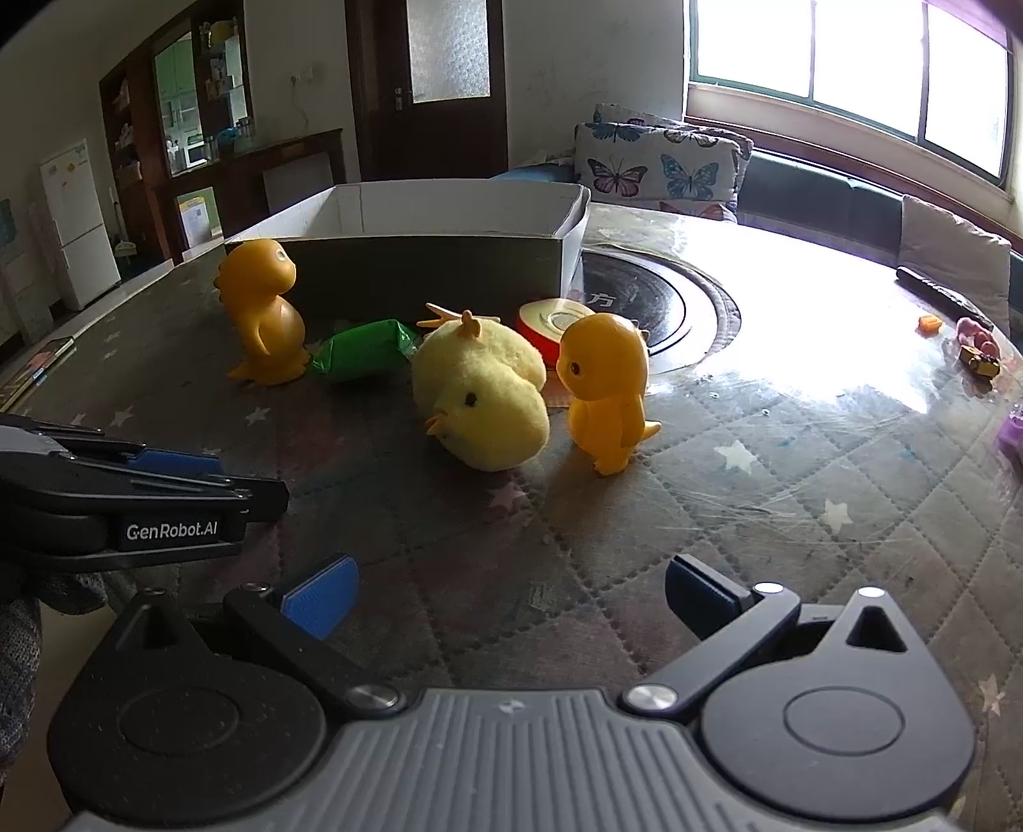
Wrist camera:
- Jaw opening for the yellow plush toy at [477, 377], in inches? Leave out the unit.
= 2.5
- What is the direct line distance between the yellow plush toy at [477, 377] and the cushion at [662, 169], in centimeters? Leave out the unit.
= 160.7
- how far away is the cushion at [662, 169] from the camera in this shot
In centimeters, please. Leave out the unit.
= 139.2
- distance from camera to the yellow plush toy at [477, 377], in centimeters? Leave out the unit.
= 19.4
